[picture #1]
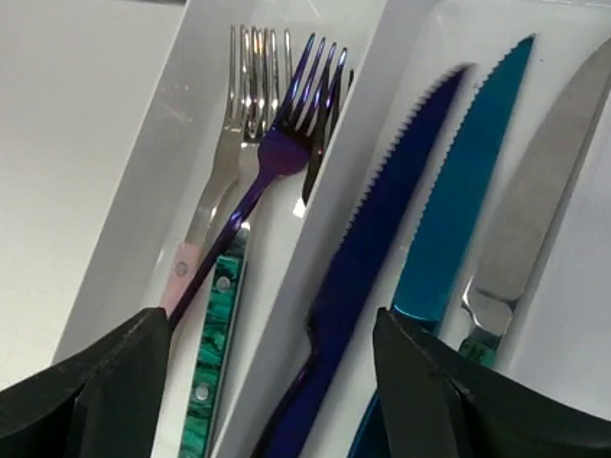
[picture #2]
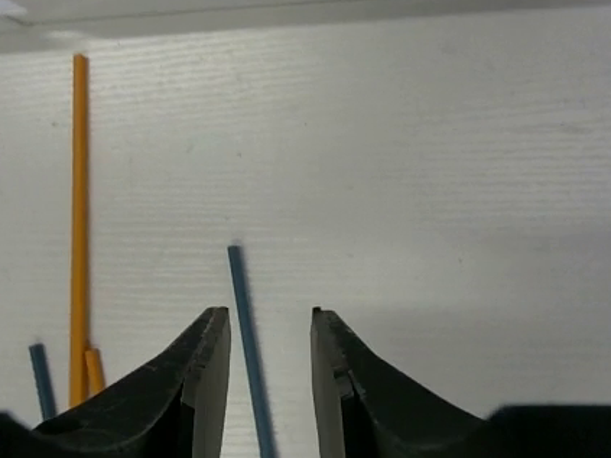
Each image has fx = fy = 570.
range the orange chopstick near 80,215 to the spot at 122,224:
17 millimeters.
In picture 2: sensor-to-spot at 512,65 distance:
205 millimeters.
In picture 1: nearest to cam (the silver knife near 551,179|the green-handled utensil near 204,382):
The silver knife.
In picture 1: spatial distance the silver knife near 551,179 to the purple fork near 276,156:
108 millimeters.
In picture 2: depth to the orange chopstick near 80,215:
223 millimeters.
